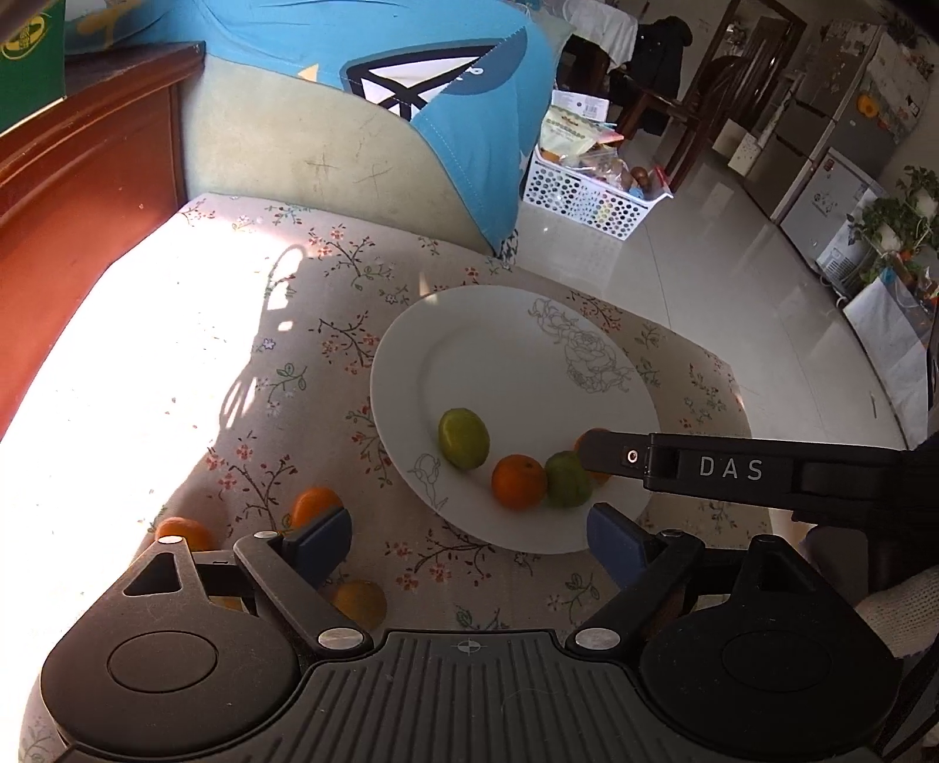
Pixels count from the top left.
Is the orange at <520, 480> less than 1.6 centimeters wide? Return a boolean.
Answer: False
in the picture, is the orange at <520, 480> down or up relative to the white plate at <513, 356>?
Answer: Down.
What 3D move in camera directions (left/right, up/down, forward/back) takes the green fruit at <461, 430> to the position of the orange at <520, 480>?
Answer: Right by 3.2 centimeters; down by 2.7 centimeters; back by 1.0 centimeters.
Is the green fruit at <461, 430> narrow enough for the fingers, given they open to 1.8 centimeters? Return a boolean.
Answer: False
